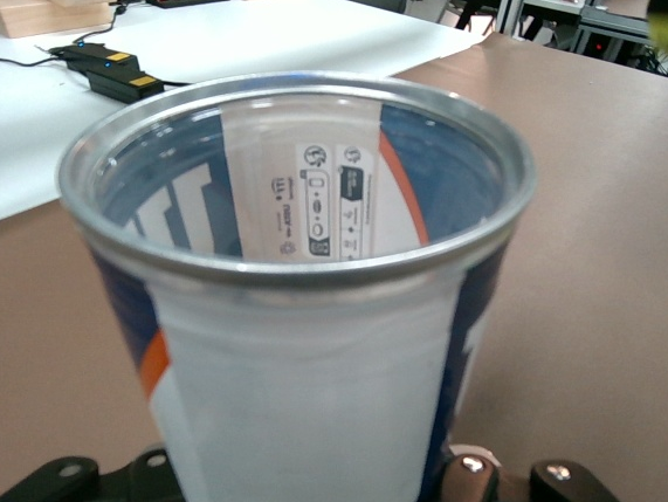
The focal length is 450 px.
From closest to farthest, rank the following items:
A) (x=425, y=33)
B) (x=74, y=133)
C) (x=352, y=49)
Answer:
1. (x=74, y=133)
2. (x=352, y=49)
3. (x=425, y=33)

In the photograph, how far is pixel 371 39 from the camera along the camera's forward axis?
0.946 m

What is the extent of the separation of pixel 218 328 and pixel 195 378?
14mm

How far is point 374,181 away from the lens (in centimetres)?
14.5

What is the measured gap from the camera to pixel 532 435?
27.7cm

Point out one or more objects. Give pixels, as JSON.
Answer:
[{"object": "clear ball can", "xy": [311, 330]}]

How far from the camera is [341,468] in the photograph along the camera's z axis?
0.090 m

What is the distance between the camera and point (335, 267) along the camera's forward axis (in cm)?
7.2

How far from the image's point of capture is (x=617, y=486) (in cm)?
25.5

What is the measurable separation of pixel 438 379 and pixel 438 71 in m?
0.818

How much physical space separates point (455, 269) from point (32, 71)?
2.667ft

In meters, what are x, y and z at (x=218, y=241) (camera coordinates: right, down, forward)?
(-0.036, -0.003, 0.143)

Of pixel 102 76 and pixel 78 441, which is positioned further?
pixel 102 76

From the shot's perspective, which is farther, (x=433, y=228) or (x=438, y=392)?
(x=433, y=228)

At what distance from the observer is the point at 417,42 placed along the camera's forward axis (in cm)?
95.4

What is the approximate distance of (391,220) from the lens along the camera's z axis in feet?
0.481

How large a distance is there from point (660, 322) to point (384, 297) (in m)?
0.392

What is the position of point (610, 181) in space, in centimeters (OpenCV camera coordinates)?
(33.8, -8.4, 54.1)
